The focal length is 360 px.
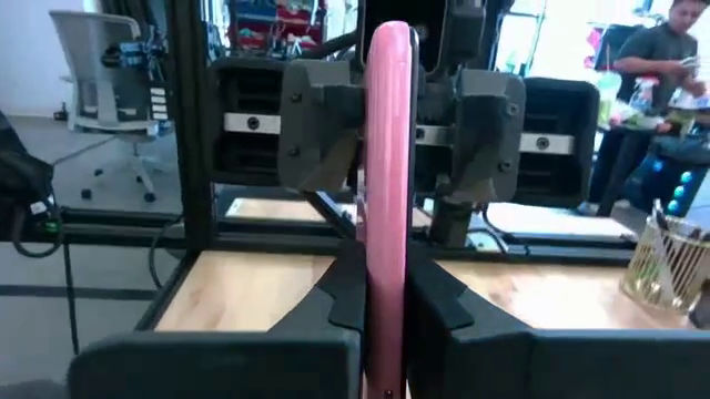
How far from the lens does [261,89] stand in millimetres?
171

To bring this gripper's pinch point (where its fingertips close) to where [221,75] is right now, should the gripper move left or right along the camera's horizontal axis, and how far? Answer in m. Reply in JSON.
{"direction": "left", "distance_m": 0.074}

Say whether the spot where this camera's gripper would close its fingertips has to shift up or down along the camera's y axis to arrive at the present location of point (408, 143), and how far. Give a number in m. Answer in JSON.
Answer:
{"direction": "up", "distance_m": 0.031}

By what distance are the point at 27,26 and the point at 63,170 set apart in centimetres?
183.6

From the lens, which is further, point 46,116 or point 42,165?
point 46,116

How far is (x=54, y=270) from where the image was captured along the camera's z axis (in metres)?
1.78

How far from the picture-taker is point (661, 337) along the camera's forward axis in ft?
0.12

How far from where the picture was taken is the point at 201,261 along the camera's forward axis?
0.49 m

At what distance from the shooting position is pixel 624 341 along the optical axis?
3.5cm

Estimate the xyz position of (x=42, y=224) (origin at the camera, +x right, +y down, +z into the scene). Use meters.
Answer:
(-0.434, 0.033, 0.501)

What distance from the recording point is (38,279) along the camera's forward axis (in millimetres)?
1706

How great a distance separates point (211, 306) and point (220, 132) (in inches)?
11.74

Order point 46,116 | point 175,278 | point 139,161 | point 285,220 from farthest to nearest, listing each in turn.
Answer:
point 46,116
point 139,161
point 285,220
point 175,278

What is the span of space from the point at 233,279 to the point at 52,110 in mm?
4585

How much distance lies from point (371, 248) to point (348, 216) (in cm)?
41.9

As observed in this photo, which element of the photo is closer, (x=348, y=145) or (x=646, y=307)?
(x=348, y=145)

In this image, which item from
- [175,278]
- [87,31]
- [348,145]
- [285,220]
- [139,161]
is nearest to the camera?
[348,145]

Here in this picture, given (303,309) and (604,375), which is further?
(303,309)

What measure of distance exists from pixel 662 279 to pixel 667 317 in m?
0.05

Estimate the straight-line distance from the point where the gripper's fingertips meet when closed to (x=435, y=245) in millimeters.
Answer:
452

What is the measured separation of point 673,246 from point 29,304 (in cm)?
216.9

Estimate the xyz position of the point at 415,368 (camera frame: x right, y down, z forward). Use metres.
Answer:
(0.013, 0.034, 0.074)

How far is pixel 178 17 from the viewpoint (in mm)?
396

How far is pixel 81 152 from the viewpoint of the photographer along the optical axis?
10.392 feet

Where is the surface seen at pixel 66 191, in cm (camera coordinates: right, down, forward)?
(-193.9, -6.7, 242.1)

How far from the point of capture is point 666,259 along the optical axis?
46.2 centimetres

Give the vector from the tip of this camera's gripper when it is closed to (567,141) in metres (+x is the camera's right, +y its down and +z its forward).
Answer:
(0.091, -0.047, 0.063)
